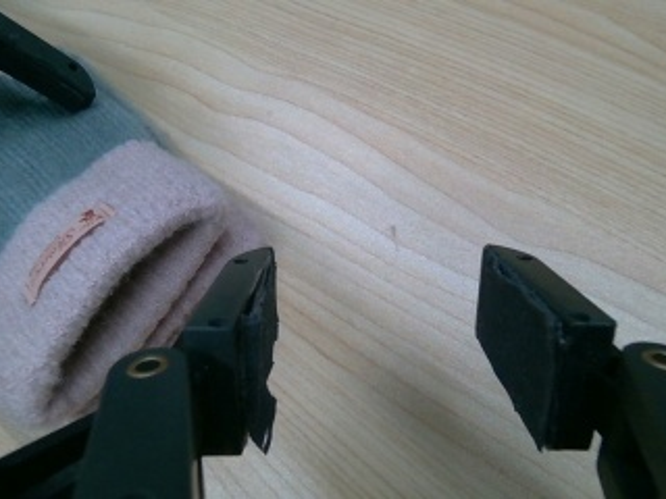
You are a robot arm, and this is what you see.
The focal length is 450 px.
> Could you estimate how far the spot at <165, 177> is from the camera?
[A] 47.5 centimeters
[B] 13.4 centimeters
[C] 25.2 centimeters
[B] 13.4 centimeters
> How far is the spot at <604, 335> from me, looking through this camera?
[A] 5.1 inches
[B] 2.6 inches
[B] 2.6 inches
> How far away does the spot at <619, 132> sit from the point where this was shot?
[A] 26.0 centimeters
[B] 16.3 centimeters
[B] 16.3 centimeters
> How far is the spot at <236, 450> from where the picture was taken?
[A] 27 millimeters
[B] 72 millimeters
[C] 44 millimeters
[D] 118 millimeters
[B] 72 millimeters
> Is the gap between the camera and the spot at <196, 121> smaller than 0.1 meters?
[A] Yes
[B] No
[B] No
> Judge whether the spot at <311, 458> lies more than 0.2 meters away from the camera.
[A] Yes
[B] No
[B] No
